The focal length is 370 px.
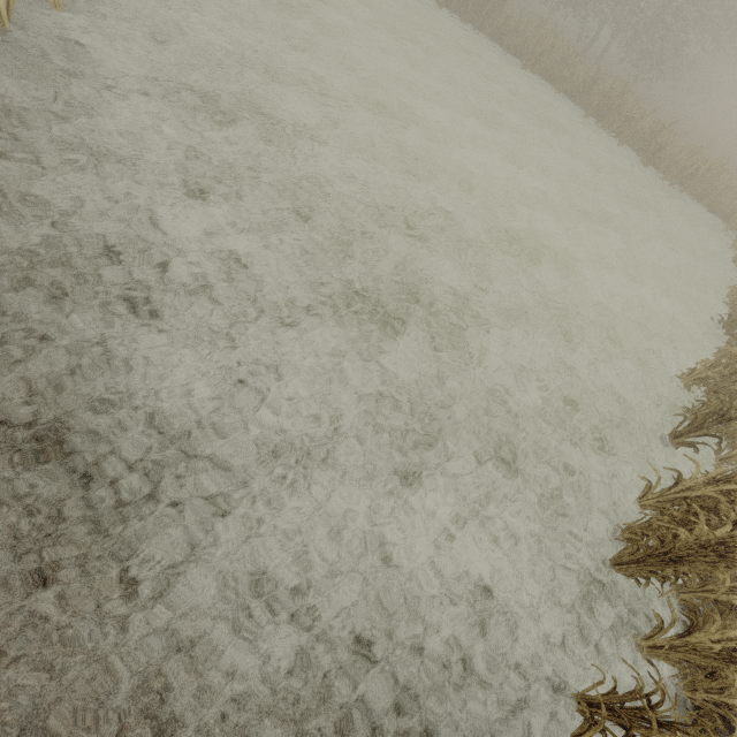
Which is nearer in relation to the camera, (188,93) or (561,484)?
(561,484)

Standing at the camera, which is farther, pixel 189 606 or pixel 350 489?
pixel 350 489

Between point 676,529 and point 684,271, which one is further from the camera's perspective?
point 684,271

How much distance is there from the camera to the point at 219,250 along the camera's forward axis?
525 centimetres

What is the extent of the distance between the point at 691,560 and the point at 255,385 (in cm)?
538

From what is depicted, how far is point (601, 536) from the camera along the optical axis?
5344mm

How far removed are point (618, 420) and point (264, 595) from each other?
6929 mm

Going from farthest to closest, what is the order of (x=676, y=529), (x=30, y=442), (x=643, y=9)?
1. (x=643, y=9)
2. (x=676, y=529)
3. (x=30, y=442)

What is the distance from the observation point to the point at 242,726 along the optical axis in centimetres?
285

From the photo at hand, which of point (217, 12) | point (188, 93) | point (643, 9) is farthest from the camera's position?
point (643, 9)

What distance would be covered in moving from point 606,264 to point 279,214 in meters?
10.1

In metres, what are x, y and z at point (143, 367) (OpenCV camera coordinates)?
(-2.42, -0.01, 3.97)

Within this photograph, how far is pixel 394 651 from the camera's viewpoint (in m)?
3.53

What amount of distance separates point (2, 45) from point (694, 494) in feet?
39.2

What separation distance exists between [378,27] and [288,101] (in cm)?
997

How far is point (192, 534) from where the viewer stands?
337 centimetres

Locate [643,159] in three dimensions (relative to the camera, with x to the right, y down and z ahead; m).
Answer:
(14.10, -10.73, 18.92)

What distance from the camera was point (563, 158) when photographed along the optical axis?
51.3 feet

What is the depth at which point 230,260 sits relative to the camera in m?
5.23

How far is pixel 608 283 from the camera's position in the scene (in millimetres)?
10469

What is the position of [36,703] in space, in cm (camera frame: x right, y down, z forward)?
(-226, 228, 251)

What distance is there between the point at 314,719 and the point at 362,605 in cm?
90

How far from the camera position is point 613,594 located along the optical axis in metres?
4.88
